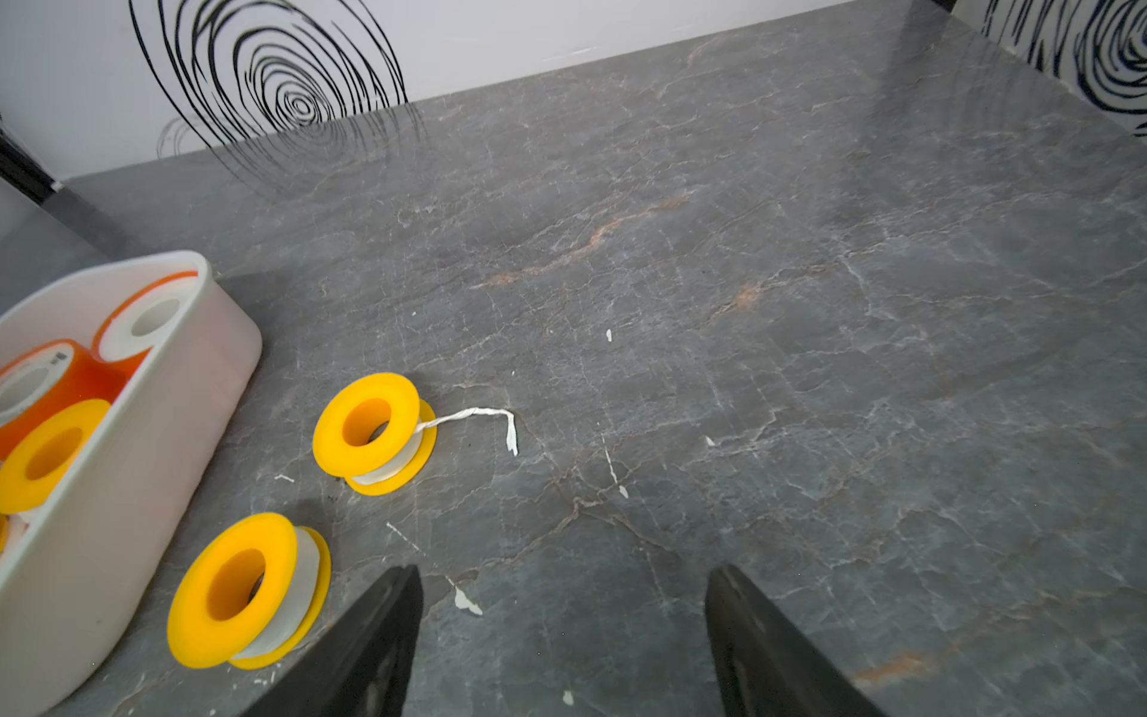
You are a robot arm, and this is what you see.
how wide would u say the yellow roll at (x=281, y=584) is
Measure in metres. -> 0.061 m.
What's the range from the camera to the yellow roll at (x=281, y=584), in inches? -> 6.8 in.
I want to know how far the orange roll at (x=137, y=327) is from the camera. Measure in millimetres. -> 257 mm.
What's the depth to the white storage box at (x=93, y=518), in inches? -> 7.2 in.
